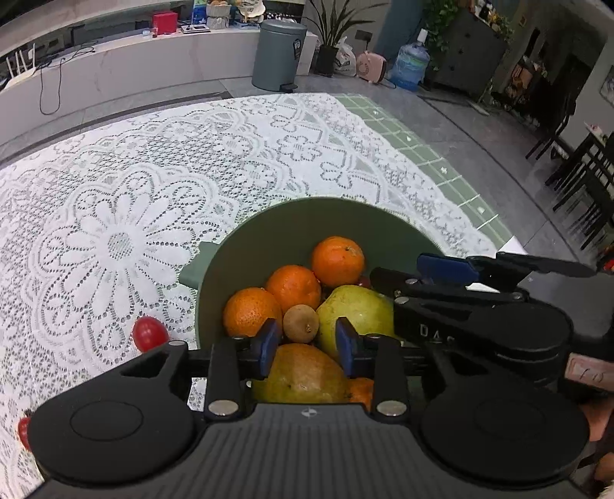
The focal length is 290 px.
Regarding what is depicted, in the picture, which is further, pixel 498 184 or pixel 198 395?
pixel 498 184

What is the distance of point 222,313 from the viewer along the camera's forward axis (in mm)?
183

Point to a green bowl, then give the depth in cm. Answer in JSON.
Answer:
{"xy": [269, 227], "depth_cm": 20.9}

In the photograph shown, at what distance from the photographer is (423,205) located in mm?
393

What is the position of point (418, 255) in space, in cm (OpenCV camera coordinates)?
(9.5, -0.1, 23.5)

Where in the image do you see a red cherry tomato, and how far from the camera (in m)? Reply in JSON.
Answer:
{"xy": [150, 333], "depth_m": 0.187}

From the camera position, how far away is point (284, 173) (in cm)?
35.9

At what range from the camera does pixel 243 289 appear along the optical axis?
206mm

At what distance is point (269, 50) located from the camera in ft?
4.029

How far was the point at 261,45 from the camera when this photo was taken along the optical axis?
4.063ft

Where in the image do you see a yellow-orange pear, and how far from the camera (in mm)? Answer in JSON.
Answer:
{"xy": [303, 376], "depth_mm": 159}

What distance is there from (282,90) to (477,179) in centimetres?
123.5

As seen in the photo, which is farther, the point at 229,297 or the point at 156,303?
the point at 156,303

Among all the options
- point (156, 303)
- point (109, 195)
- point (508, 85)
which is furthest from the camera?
point (508, 85)

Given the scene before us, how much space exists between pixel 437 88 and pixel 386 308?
2967 millimetres

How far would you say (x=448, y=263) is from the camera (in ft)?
0.628

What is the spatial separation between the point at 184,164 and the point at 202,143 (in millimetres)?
51

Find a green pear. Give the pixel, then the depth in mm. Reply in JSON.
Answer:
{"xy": [361, 311], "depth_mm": 200}

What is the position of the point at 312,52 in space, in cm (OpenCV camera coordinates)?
(3.1, -134.4, 154.4)

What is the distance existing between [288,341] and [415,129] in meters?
1.730

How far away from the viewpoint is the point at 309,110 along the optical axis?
482mm

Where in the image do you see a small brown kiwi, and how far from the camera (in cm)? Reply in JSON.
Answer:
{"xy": [301, 323], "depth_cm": 19.7}
